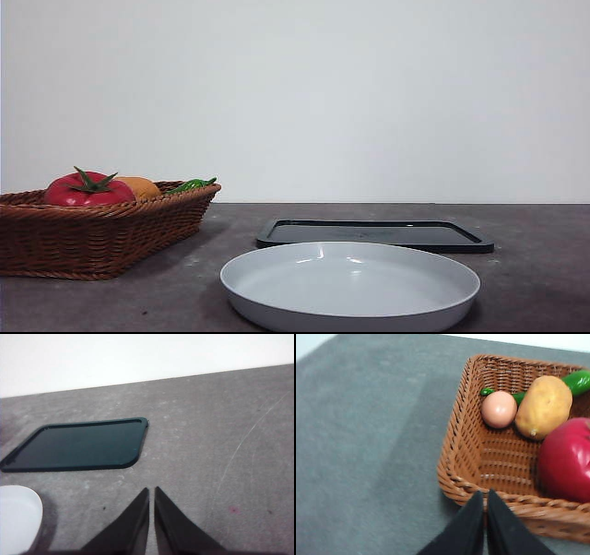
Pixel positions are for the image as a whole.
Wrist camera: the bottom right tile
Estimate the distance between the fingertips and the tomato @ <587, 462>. Around 0.134 metres to the tomato @ <587, 462>.
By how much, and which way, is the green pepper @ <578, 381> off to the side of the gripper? For the green pepper @ <578, 381>: 0.126 metres to the right.
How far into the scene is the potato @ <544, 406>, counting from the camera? That's 0.318 metres.
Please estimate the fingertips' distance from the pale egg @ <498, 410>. roughly 0.223 metres
